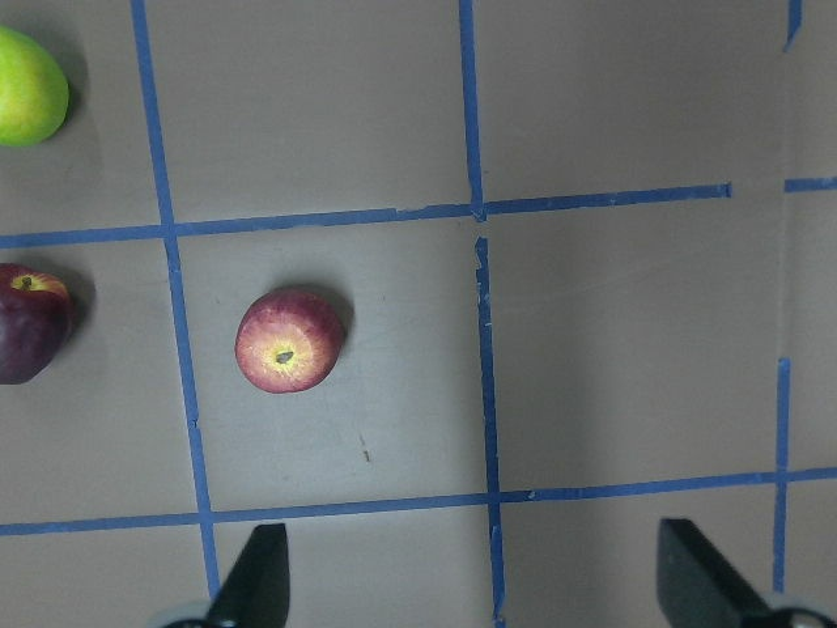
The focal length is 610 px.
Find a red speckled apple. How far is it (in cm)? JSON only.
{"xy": [290, 340], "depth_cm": 41.6}
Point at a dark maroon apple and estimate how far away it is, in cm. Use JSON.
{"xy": [29, 323], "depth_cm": 42.2}
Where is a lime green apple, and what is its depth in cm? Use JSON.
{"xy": [26, 87], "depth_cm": 40.2}
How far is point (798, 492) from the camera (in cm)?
50.5
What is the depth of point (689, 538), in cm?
13.1
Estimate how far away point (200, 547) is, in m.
0.509
